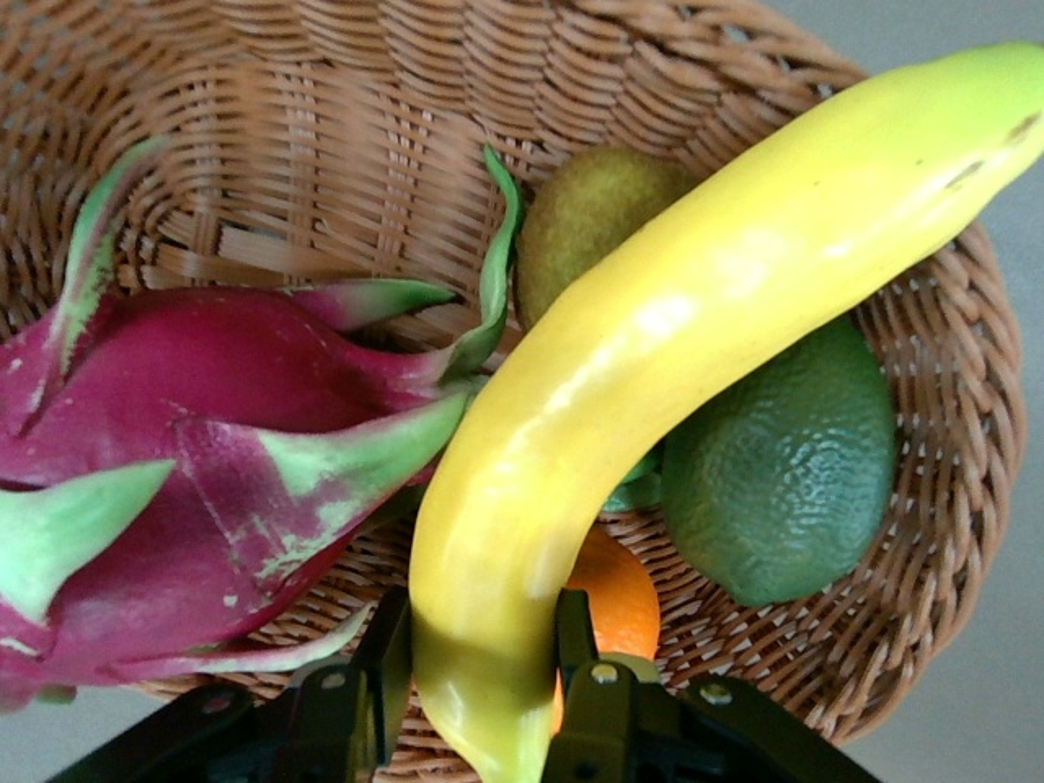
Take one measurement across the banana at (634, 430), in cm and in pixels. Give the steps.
Real size ≈ 17.2 cm
Opposite edges: (421, 696), (931, 62)
Size in pixels = √((931 − 421)² + (696 − 62)²) = 814 px
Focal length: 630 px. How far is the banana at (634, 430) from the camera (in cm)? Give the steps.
Depth = focal length × real size / size in pixels = 630 × 17.2 / 814 = 13.3 cm
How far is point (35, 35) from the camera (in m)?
0.183
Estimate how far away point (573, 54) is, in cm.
16.5
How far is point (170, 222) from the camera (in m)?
0.222
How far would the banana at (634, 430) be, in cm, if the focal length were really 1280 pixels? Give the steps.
Depth = focal length × real size / size in pixels = 1280 × 17.2 / 814 = 27.0 cm
